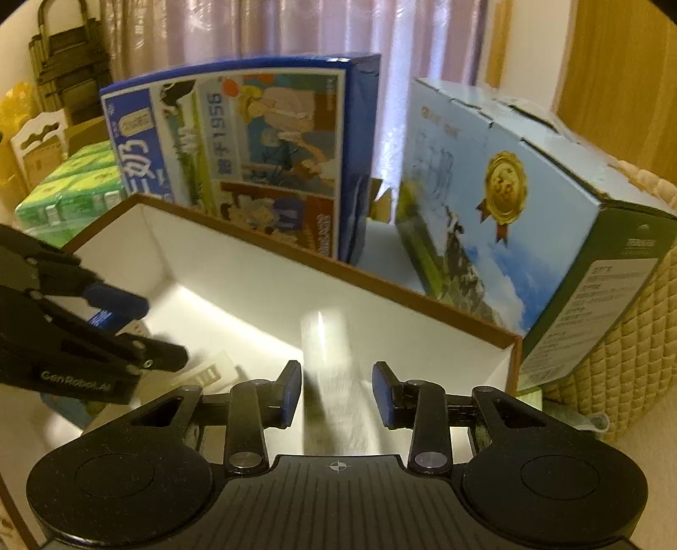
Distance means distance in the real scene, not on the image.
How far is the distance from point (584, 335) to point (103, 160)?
2.118 ft

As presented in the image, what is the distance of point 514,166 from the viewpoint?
15.7cm

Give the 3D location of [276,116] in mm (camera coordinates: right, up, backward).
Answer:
(-44, 126, -198)

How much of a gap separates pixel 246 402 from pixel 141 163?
0.31 m

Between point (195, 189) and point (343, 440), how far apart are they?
0.868 ft

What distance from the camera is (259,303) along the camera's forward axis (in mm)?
257

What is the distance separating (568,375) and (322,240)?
0.900ft

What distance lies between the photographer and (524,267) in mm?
163

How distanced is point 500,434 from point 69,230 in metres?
0.53

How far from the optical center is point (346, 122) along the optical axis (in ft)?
0.62

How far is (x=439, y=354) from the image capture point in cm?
19.0

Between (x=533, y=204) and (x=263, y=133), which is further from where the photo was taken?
(x=263, y=133)

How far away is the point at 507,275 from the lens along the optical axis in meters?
0.18

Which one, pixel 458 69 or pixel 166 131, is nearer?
pixel 166 131

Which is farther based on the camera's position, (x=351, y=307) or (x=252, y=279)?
(x=252, y=279)

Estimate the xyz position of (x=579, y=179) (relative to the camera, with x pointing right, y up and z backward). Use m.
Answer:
(0.113, 0.053, -0.110)

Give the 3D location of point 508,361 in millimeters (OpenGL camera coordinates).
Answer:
(93, -38, -153)

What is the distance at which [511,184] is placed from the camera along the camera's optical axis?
0.16m

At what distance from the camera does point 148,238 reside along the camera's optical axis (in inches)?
11.30

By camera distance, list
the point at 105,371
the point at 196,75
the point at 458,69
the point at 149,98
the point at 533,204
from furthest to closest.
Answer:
1. the point at 458,69
2. the point at 149,98
3. the point at 196,75
4. the point at 533,204
5. the point at 105,371

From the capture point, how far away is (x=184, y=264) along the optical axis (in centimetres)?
28.6

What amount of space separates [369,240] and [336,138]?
0.682 feet

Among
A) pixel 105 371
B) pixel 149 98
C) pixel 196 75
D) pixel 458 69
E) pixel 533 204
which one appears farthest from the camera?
pixel 458 69
